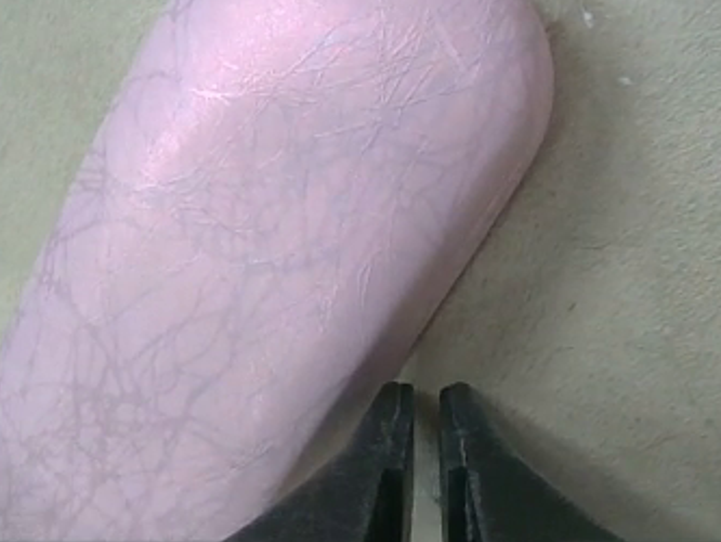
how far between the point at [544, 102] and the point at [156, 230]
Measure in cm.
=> approximately 6 cm
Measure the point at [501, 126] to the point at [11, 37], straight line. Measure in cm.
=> approximately 14 cm
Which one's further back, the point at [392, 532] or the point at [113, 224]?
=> the point at [113, 224]
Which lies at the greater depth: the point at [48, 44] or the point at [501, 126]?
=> the point at [48, 44]
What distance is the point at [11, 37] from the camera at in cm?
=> approximately 21 cm
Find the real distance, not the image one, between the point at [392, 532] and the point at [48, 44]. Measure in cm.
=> approximately 15 cm
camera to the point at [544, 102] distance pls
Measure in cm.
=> approximately 12 cm
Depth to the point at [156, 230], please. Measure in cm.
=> approximately 14 cm
